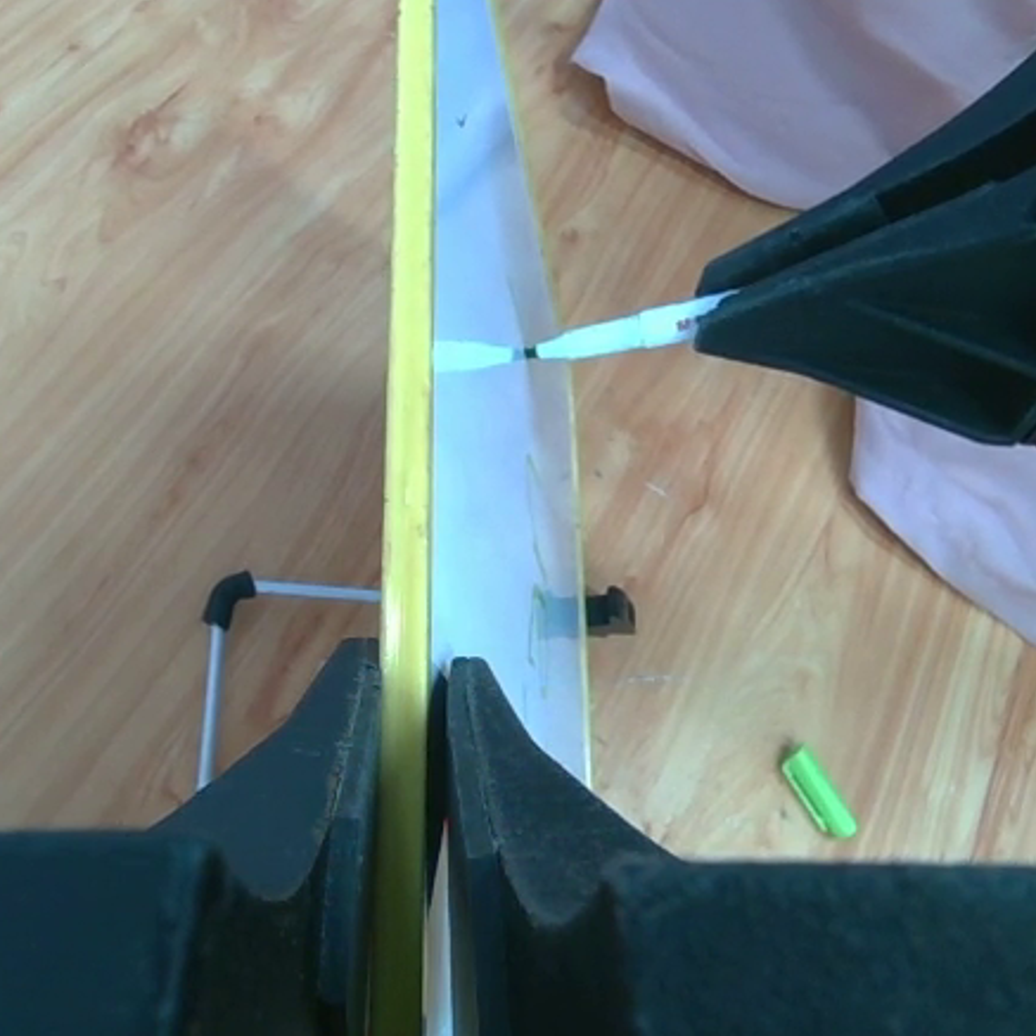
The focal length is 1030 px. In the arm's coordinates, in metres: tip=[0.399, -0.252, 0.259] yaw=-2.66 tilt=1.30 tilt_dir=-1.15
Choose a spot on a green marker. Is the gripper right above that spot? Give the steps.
Green marker: at (802, 769)
Where the gripper would land: (413, 670)
Error right in the image ≈ 0.224 m
Error up in the image ≈ 0.048 m (as if seen from straight overhead; perspective puts the point's pixel below the landing spot)
Image right, in the arm's axes = (cos(yaw), sin(yaw)) = (cos(-2.66), sin(-2.66)) = (-0.886, -0.463)
Image up, in the arm's axes = (-sin(yaw), cos(yaw)) = (0.463, -0.886)
Move = error right × image right + error up × image up = 0.224 × (-0.886, -0.463) + 0.048 × (0.463, -0.886) = (-0.176, -0.146) m
New position = tip + move = (0.399, -0.252) + (-0.176, -0.146) = (0.223, -0.398) m
Distance to move = √((-0.176)² + (-0.146)²) = 0.229 m
Lined up (within 0.02 m)? 0.229 ≥ 0.02, so no
